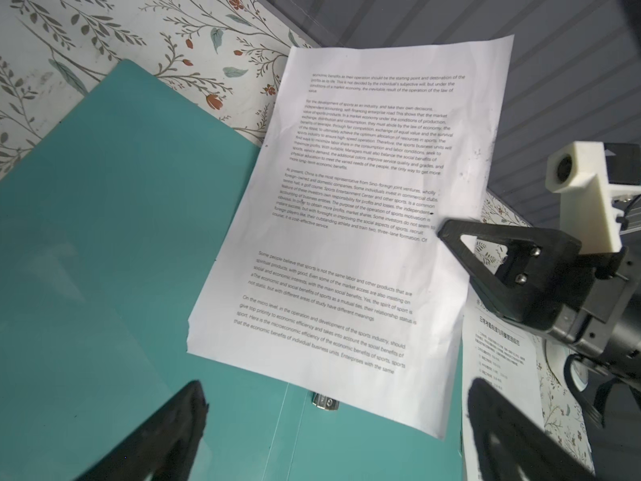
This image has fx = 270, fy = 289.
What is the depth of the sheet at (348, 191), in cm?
23.2
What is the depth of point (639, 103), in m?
0.437
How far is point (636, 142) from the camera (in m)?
0.493
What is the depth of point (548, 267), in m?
0.187
